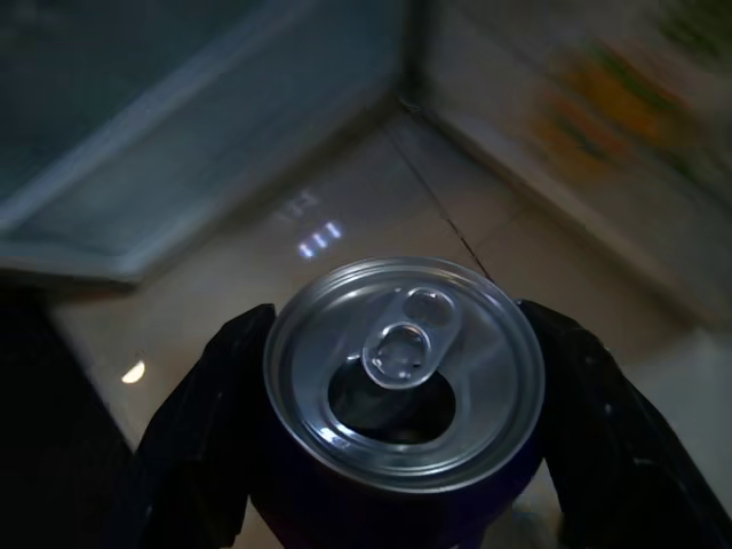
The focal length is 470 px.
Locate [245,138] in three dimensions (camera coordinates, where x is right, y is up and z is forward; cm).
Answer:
(-15.9, 17.2, 59.5)

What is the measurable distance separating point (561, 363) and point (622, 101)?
0.400 m

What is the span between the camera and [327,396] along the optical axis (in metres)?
0.080

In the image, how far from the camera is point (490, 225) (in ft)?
2.317

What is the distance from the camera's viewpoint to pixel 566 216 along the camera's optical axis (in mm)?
628

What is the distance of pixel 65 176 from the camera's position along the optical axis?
17.79 inches

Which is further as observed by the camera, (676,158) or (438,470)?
(676,158)

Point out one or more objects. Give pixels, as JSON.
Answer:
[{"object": "dark blue can", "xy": [403, 376]}]

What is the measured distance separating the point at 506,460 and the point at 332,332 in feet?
0.123

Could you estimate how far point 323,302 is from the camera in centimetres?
9.4

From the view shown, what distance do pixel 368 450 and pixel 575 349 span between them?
0.038 m

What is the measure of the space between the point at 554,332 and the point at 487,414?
19mm

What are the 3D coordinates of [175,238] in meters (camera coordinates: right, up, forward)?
(-0.283, 0.051, 0.679)

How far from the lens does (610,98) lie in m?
0.403

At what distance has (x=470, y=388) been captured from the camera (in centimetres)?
8.0

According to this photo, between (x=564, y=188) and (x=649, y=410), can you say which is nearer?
(x=649, y=410)

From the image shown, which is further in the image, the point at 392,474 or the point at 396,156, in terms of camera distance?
the point at 396,156

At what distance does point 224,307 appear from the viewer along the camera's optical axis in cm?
71.6
